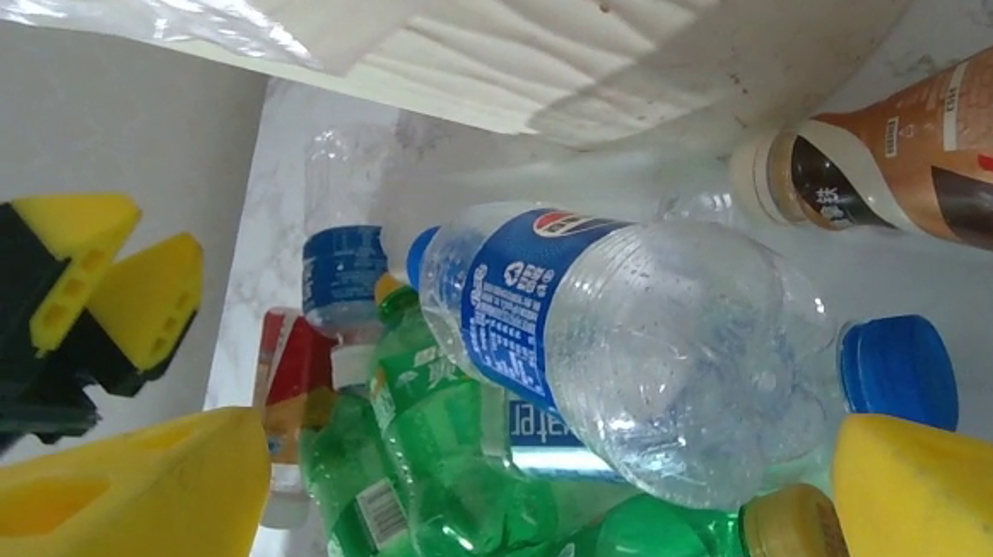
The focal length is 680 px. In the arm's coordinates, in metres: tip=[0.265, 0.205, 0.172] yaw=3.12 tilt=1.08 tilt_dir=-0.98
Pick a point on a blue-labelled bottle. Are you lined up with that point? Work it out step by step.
Blue-labelled bottle: at (686, 352)
Spot straight below the gripper: (953, 449)
Offset right in the picture ~ -0.013 m
Offset up in the picture ~ 0.019 m
Picture right, in the arm's axes = (cos(yaw), sin(yaw)) = (cos(3.12), sin(3.12)) = (-1.000, 0.022)
Picture up, in the arm's axes = (-sin(yaw), cos(yaw)) = (-0.022, -1.000)
Move = offset right * picture right + offset up * picture up = -0.013 * (-1.000, 0.022) + 0.019 * (-0.022, -1.000) = (0.013, -0.019) m
Target = tip + move = (0.265, 0.205) + (0.013, -0.019) = (0.278, 0.186) m
Distance to move = sqrt(0.013**2 + (-0.019)**2) = 0.023 m
Lined up (within 0.02 m)? 0.023 >= 0.02, so no
